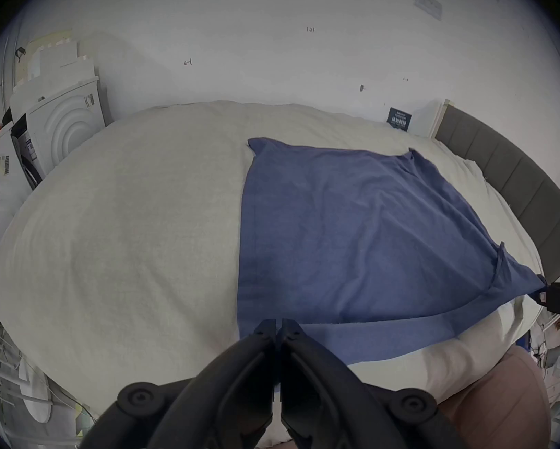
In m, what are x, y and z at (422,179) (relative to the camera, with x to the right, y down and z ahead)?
(0.387, -0.132, 0.433)

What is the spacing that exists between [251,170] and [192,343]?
295 mm

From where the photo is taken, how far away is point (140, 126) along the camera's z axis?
1.925ft

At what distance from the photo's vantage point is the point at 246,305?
189 millimetres

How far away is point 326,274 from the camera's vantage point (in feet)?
0.73

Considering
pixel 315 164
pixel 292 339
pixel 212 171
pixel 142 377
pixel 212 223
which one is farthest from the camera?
pixel 315 164

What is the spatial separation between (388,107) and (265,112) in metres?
0.81

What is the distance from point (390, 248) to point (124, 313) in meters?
0.36

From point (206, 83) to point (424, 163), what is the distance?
1096mm

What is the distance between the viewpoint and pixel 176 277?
20.1 cm

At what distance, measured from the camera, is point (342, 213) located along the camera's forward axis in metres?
0.30

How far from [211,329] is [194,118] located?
72.2 centimetres

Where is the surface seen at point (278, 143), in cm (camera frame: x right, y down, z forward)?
(-0.3, -18.5, 42.0)

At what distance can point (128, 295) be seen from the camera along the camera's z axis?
17.4cm

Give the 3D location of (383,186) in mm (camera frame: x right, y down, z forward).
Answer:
(218, -83, 373)

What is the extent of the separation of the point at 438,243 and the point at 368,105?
102.9 cm

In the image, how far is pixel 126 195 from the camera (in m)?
0.29

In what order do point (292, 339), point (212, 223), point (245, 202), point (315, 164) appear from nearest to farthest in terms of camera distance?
point (292, 339)
point (212, 223)
point (245, 202)
point (315, 164)

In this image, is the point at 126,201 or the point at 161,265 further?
the point at 126,201

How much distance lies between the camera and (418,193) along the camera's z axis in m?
0.39

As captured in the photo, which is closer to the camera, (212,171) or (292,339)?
(292,339)

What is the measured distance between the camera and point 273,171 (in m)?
0.35

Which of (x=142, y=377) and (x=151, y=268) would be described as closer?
(x=142, y=377)
